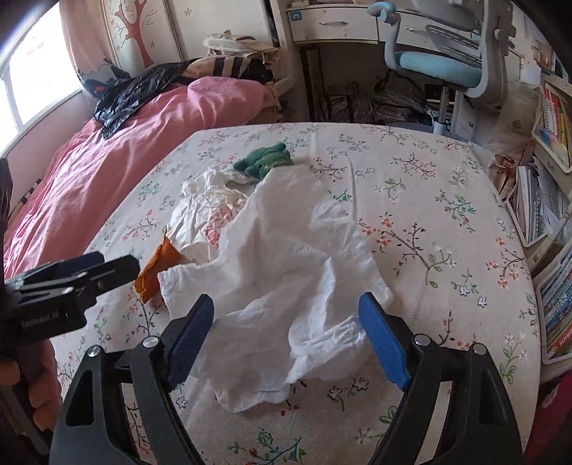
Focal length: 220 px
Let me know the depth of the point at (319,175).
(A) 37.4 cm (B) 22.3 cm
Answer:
(B) 22.3 cm
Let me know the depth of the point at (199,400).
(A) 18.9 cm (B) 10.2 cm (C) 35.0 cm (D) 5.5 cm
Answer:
(B) 10.2 cm
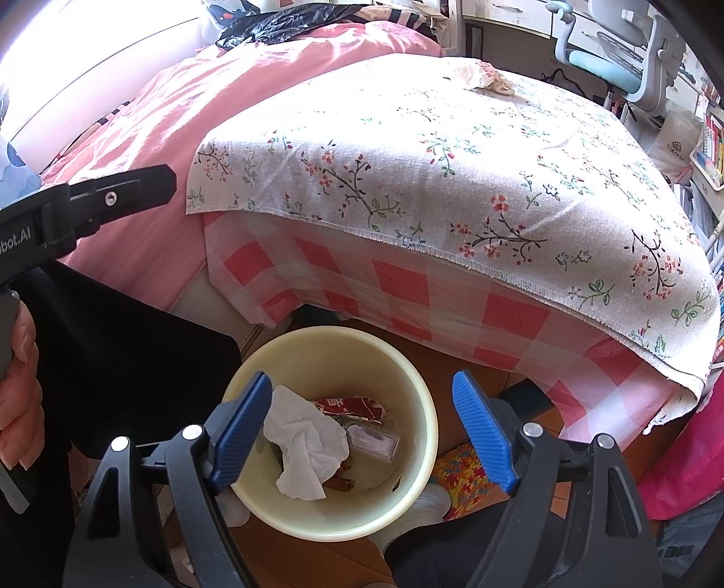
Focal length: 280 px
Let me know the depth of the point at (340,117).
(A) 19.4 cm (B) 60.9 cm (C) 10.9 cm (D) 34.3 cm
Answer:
(A) 19.4 cm
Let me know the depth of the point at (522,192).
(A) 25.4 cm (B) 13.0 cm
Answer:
(B) 13.0 cm
